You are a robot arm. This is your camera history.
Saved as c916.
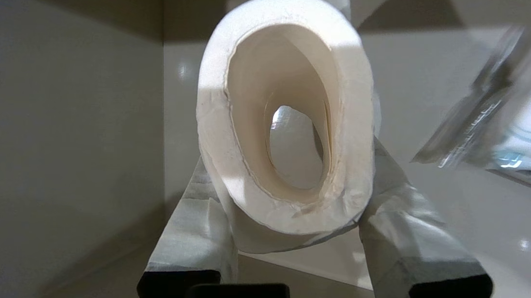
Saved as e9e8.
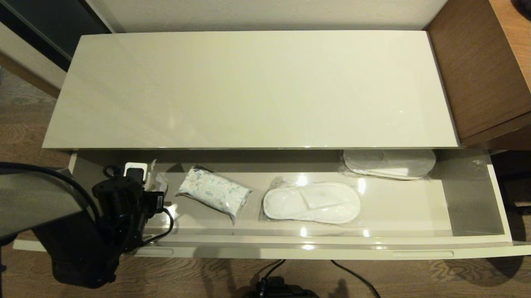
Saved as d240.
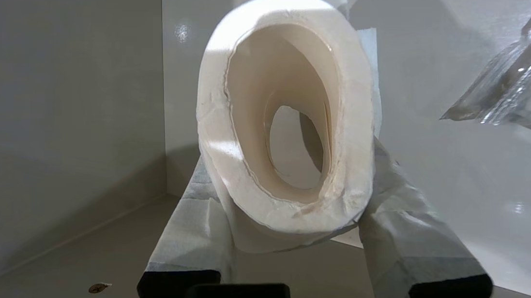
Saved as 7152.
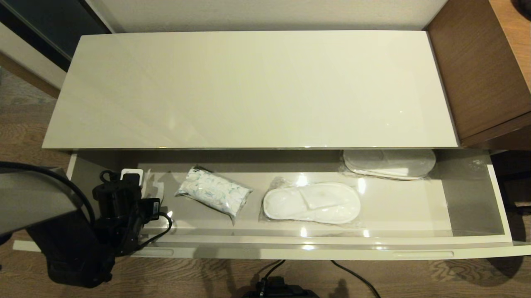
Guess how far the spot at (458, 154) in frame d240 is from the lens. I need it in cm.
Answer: Approximately 18.1 cm.
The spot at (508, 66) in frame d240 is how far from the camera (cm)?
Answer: Approximately 15.8 cm.
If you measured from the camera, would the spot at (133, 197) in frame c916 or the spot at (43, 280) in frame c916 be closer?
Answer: The spot at (43, 280) in frame c916.
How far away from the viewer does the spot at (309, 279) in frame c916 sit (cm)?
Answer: Approximately 23.6 cm.
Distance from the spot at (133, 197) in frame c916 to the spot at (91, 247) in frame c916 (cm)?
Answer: Approximately 4.8 cm.
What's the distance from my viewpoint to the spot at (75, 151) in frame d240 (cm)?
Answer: Approximately 19.3 cm.
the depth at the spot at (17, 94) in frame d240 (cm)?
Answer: Approximately 15.9 cm.
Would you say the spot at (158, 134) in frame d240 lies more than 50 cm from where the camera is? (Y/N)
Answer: N.
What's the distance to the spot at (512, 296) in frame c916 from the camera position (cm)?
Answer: Approximately 18.9 cm.
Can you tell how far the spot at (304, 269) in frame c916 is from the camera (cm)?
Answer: Approximately 24.3 cm.
